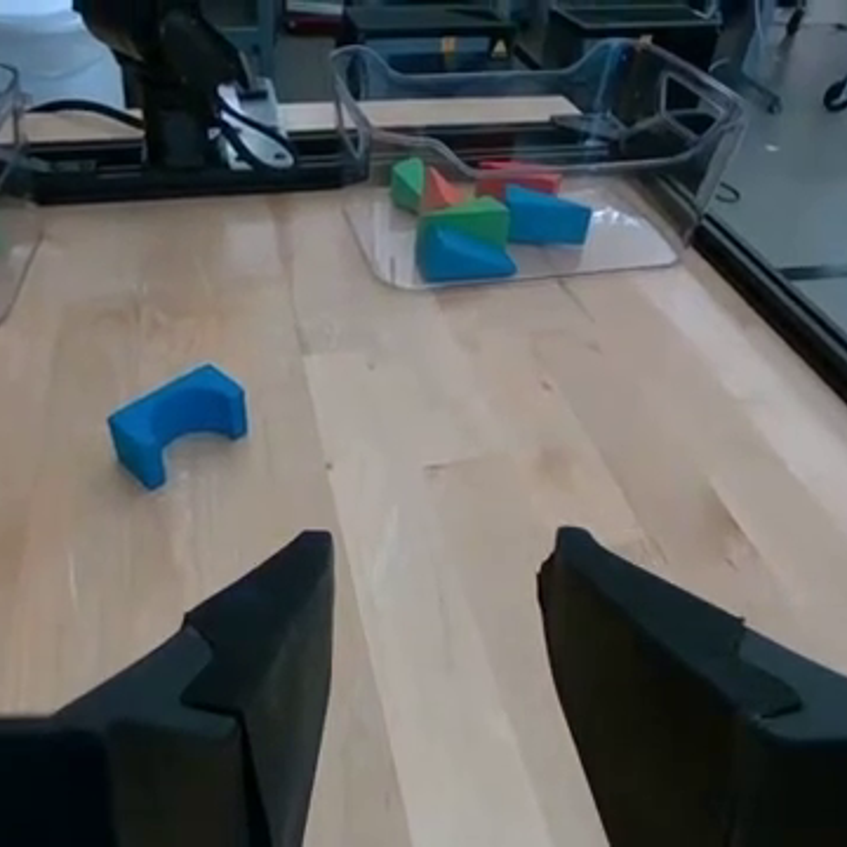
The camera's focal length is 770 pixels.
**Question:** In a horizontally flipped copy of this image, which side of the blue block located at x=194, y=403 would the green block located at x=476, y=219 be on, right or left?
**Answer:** Left

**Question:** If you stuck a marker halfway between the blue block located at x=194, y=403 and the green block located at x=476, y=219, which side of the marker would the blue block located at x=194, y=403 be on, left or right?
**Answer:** Left

